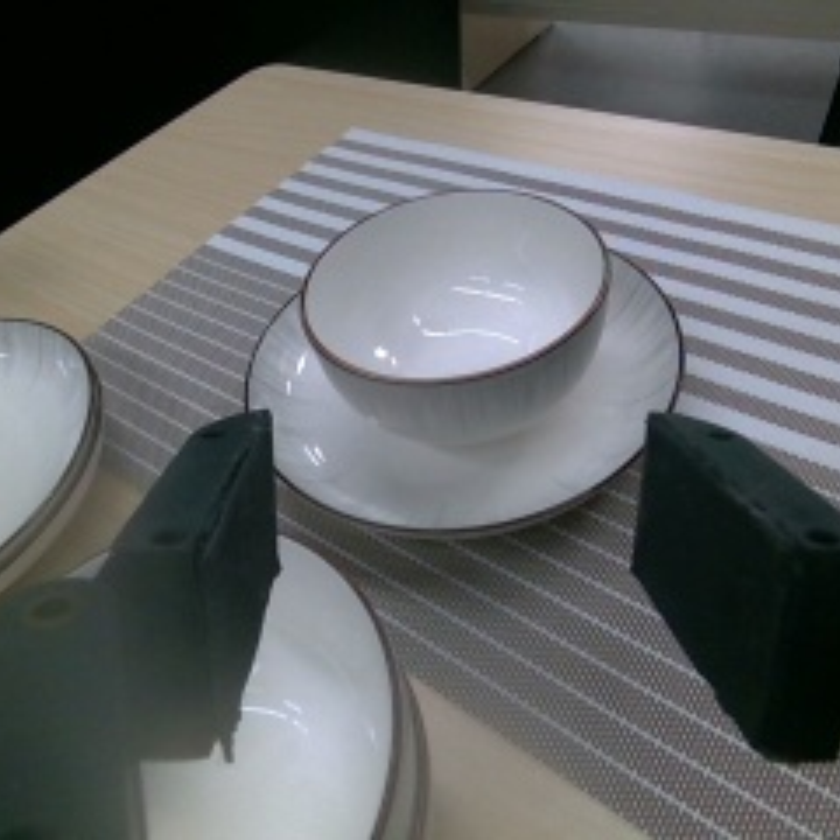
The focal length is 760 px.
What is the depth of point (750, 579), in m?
0.073
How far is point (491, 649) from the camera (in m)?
0.261
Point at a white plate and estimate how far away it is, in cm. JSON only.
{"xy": [414, 488], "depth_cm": 30.3}
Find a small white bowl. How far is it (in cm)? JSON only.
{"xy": [456, 288], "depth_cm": 30.9}
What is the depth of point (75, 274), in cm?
47.7
